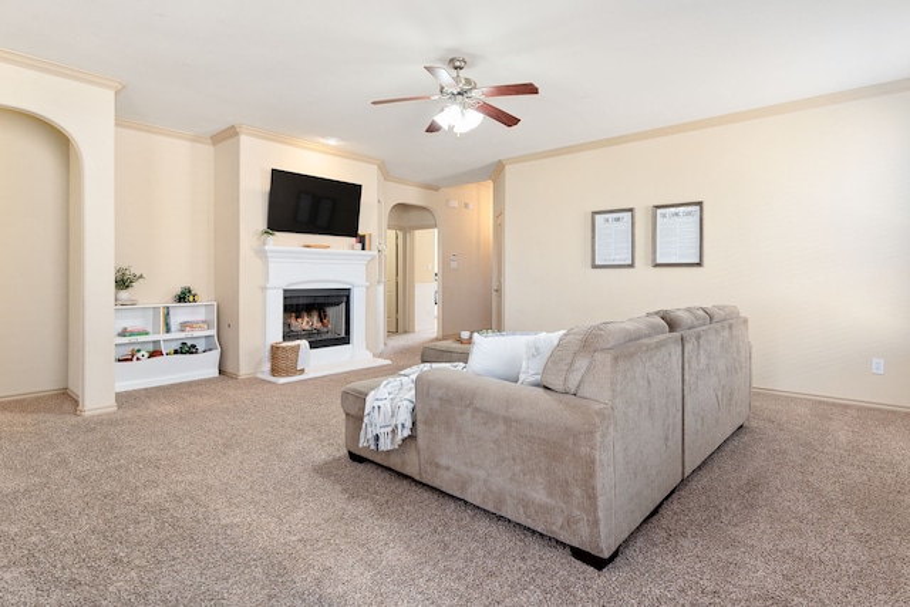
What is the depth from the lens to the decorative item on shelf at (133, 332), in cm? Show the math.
Edge pixels: (117, 332), (149, 332)
Real size parallel to the image plane ~ 30.2 cm
Apparent size = 149 - 117 = 32 px
Focal length ~ 470 px
Distance = focal length * real size / apparent size = 470 * 30.2 / 32 = 443.6 cm
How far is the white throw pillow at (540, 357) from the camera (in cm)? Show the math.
Edge pixels: (547, 332), (524, 385)
Real size parallel to the image plane ~ 24.6 cm
Apparent size = sqrt((547 - 524)**2 + (385 - 332)**2) = 58 px
Distance = focal length * real size / apparent size = 470 * 24.6 / 58 = 199.3 cm
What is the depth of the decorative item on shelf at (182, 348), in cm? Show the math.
Edge pixels: (169, 350), (199, 350)
Real size parallel to the image plane ~ 29.9 cm
Apparent size = 199 - 169 = 30 px
Distance = focal length * real size / apparent size = 470 * 29.9 / 30 = 468.4 cm
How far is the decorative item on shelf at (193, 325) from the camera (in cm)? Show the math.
Edge pixels: (179, 327), (208, 325)
Real size parallel to the image plane ~ 29.8 cm
Apparent size = sqrt((208 - 179)**2 + (327 - 325)**2) = 29 px
Distance = focal length * real size / apparent size = 470 * 29.8 / 29 = 483.0 cm
